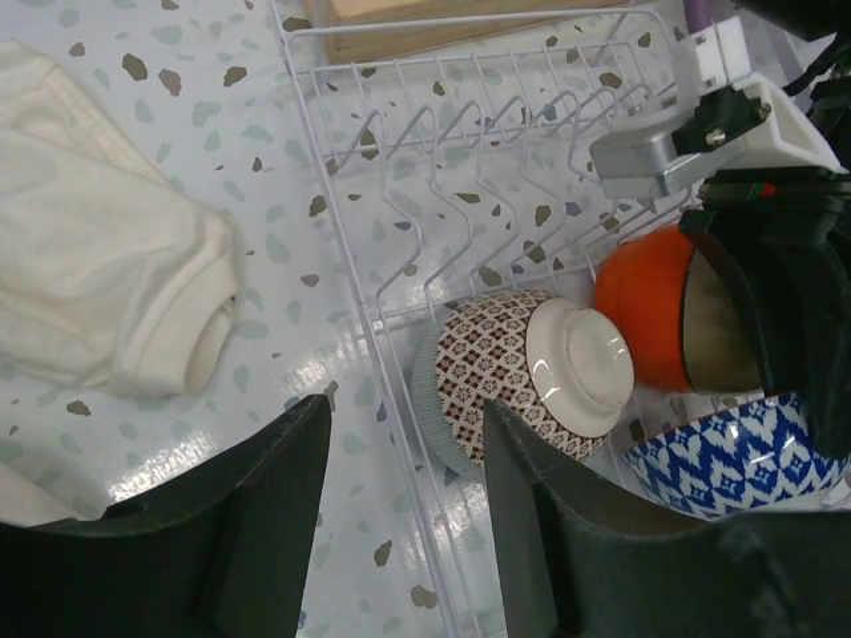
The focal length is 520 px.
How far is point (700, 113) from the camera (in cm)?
16.7
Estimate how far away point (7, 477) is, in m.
0.233
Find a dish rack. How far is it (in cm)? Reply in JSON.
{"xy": [459, 180], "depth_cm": 37.3}
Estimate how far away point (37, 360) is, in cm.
25.9
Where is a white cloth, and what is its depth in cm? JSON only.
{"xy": [120, 279], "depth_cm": 27.3}
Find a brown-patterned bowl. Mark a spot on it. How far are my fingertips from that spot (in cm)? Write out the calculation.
Where the fingertips would meet: at (405, 409), depth ≈ 14.8 cm
Brown-patterned bowl: at (533, 351), depth ≈ 24.8 cm
Forward = object depth - fingertip depth = 24.8 - 14.8 = 10.0 cm
Right of the fingertips ≈ 5.6 cm
Down from the fingertips ≈ -1.1 cm
Distance = sqrt(forward^2 + right^2 + down^2) = sqrt(10.0^2 + 5.6^2 + (-1.1)^2) = 11.5 cm
